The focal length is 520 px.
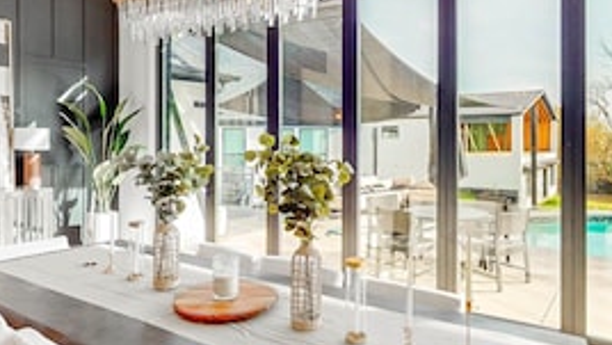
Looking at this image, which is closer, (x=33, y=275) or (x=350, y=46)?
(x=33, y=275)

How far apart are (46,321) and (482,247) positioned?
2.81 meters

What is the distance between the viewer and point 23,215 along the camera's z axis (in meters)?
4.88

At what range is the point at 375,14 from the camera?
161 inches

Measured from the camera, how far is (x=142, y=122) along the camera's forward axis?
579 centimetres

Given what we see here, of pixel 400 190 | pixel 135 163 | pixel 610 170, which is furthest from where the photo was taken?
pixel 400 190

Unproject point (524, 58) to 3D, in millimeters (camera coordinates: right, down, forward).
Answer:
(1481, -776, 3358)

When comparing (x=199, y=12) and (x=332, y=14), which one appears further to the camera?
(x=332, y=14)

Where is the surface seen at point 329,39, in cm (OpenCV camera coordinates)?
(23, -115, 439)

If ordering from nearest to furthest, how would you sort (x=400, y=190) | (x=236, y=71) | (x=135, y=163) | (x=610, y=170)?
1. (x=135, y=163)
2. (x=610, y=170)
3. (x=400, y=190)
4. (x=236, y=71)

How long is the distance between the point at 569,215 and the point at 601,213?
183mm

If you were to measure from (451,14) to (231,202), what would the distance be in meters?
2.88

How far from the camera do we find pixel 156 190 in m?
2.28

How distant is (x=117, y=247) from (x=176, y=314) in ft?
4.21

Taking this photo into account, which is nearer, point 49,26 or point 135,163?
point 135,163

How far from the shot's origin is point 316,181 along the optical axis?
1759 mm

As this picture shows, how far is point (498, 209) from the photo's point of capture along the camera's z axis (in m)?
3.57

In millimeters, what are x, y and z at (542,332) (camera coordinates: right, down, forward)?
(828, 547, 1791)

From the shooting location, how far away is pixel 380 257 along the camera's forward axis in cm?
421

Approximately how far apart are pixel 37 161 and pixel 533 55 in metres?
4.42

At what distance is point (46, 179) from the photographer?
17.8 feet

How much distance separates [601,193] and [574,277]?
0.56 meters

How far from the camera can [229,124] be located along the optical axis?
5.29 m
